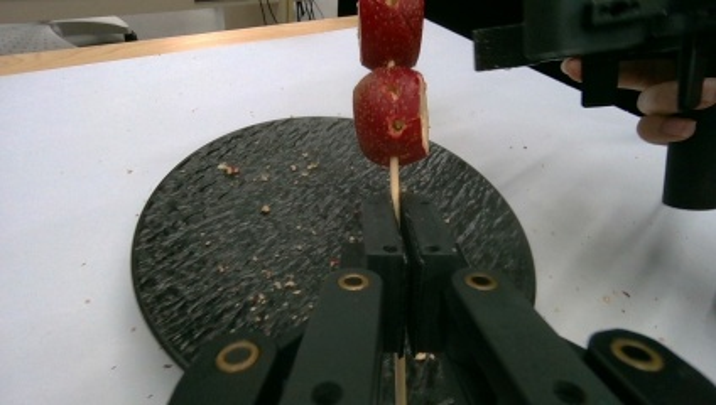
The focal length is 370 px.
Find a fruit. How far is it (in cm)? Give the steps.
Location: (389, 91)
Edge pixels: (386, 67), (394, 156)
Span in the image = sqrt((394 - 386)^2 + (156 - 67)^2) = 89 px
Physical span ≈ 2.5 cm
Distance from the camera = focal length * physical span / span in the image = 370 * 2.5 / 89 = 10.4 cm
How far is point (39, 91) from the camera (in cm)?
29.2
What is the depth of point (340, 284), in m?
0.071
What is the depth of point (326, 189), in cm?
23.7
